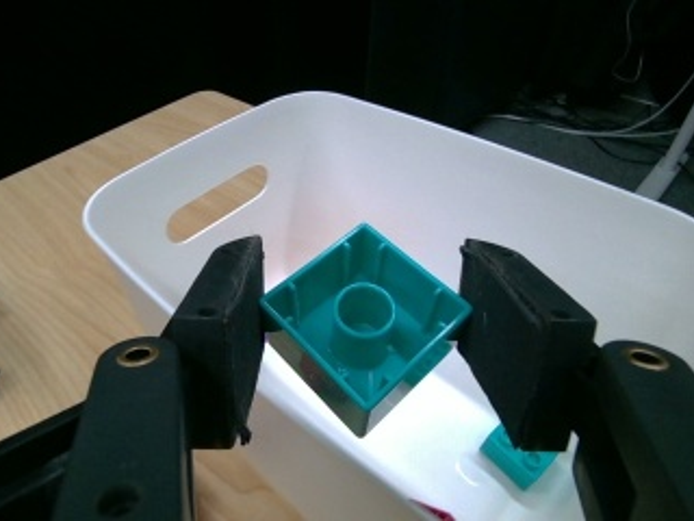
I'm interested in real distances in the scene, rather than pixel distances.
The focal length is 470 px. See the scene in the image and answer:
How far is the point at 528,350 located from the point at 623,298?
0.201 meters

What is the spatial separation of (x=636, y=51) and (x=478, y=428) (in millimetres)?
1860

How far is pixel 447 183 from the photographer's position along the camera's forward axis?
0.940 feet

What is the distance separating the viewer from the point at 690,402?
0.061 metres

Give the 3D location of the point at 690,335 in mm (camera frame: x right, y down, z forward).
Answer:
(144, 31, 204)

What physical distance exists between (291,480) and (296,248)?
197mm

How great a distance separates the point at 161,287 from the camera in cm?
28.8

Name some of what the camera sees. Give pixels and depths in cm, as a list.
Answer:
- teal brick (365,320): 10.7 cm
- bin (541,202): 25.4 cm

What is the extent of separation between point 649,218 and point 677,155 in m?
1.674

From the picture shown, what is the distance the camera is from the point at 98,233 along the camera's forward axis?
0.219m

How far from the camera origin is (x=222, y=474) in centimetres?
27.6

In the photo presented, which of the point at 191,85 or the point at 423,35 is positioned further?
the point at 423,35

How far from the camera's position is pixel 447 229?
304 millimetres

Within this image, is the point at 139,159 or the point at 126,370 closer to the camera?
the point at 126,370

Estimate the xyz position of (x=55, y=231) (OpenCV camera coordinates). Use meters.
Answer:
(-0.285, -0.029, 0.444)

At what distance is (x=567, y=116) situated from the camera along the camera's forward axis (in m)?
1.975

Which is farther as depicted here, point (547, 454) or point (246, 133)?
point (246, 133)

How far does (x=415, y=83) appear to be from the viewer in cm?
146.5
